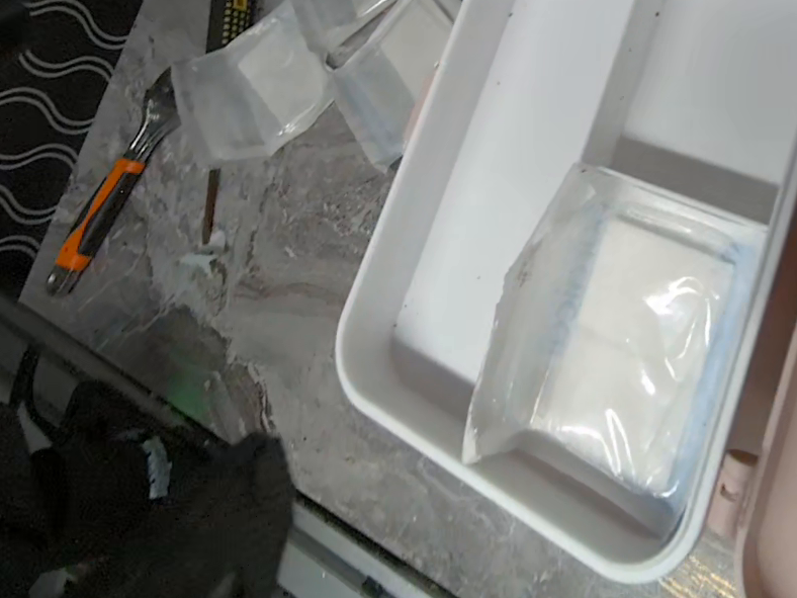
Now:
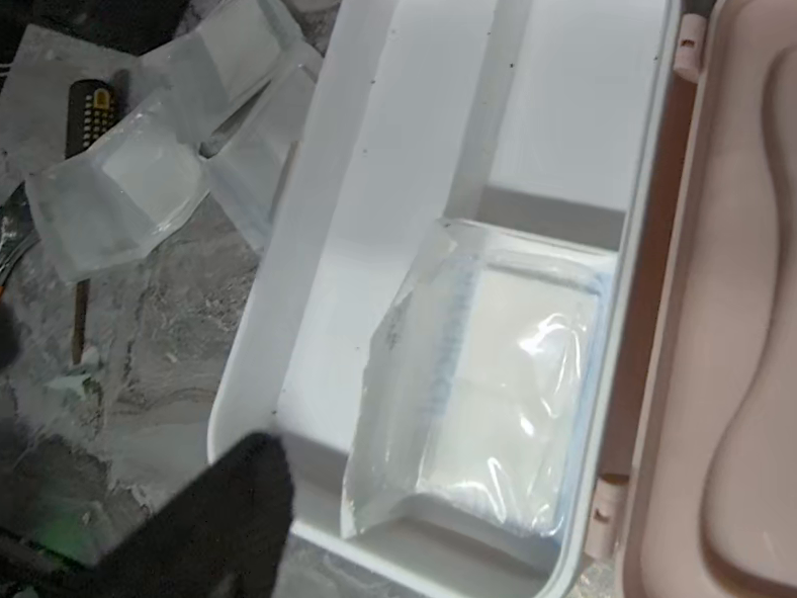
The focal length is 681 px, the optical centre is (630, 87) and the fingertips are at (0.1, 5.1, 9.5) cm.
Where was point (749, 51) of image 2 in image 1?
out of view
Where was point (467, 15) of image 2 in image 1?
out of view
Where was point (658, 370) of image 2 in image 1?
out of view
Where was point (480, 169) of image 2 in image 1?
[618, 118]
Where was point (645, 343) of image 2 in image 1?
[786, 326]
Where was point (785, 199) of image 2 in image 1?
out of view
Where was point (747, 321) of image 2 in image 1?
out of view
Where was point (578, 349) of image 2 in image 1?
[708, 317]
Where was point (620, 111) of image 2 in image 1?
[779, 77]
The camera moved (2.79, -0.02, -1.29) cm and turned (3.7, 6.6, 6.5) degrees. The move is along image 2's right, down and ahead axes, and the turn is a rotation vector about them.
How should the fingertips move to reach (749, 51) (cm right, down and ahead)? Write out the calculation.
In image 1: out of view, so can't triangulate
Estimated depth ≈ 25.9 cm
Right of the camera = (x − centre x) × depth ÷ focal length = (749 − 630) × 25.9 ÷ 681 = 4.5 cm
Down from the camera = (y − centre y) × depth ÷ focal length = (51 − 87) × 25.9 ÷ 681 = -1.4 cm
From the fingertips = (right, down, depth) − fingertips = (4.5, -1.4, 25.9) − (0.1, 5.1, 9.5) = (4.4, -6.5, 16.4) cm
Between the fingers? no
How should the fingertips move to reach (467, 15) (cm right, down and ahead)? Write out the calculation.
In image 1: out of view, so can't triangulate
Estimated depth ≈ 31.1 cm
Right of the camera ≈ -7.4 cm
Down from the camera ≈ -3.1 cm
From the fingertips = (right, down, depth) − fingertips = (-7.4, -3.1, 31.1) − (0.1, 5.1, 9.5) = (-7.5, -8.2, 21.6) cm
Between the fingers? no
